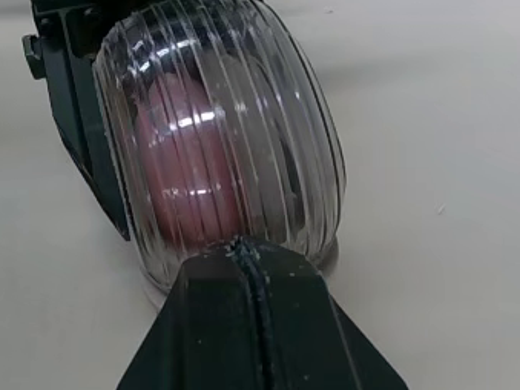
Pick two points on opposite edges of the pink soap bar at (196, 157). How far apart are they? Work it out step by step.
Actual span ≈ 1.6 cm
Opposite edges: (145, 170), (224, 150)
Span in pixels = √((224 − 145)² + (170 − 150)²) = 81 px
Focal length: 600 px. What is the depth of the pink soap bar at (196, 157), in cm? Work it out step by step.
Distance from the camera = focal length × actual span / span in pixels = 600 × 1.6 / 81 = 11.9 cm
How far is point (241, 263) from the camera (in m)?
0.081
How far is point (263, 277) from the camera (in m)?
0.075
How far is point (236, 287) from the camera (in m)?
0.074
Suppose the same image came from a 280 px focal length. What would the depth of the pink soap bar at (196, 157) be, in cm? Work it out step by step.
Distance from the camera = focal length × actual span / span in pixels = 280 × 1.6 / 81 = 5.5 cm
